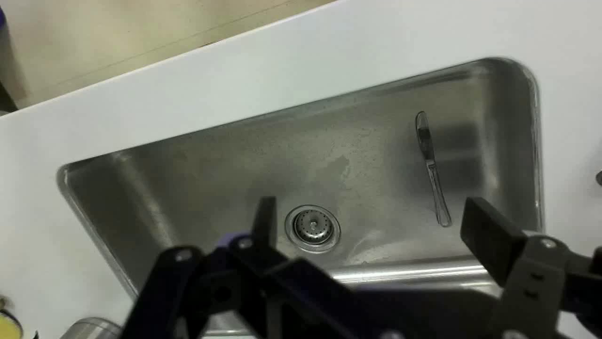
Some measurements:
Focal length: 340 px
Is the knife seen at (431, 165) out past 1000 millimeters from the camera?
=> no
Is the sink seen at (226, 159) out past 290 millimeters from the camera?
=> yes
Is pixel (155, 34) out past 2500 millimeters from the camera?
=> no
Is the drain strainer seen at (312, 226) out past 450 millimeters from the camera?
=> yes
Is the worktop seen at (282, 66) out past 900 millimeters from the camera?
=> no
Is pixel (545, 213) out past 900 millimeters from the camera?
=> no
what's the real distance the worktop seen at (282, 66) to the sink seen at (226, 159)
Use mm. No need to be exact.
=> 322 millimeters
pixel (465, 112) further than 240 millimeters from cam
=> yes
